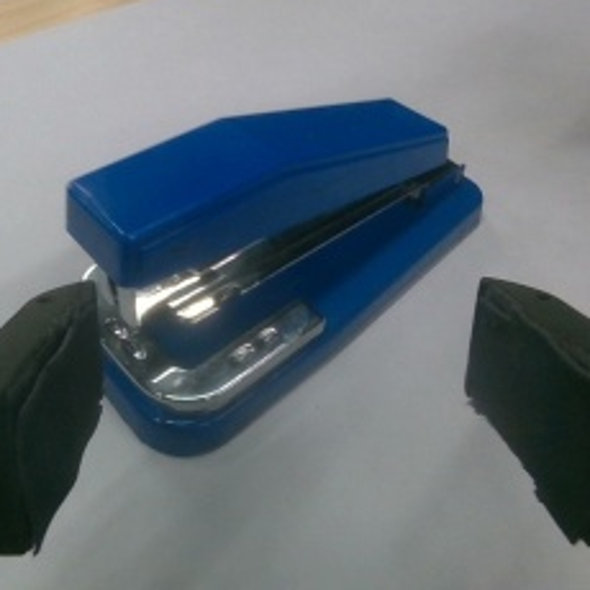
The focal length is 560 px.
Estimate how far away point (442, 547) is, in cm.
11.9
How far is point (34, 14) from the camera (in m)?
0.331
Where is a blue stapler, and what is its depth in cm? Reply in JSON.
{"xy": [260, 229], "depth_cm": 12.1}
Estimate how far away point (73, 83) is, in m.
0.239
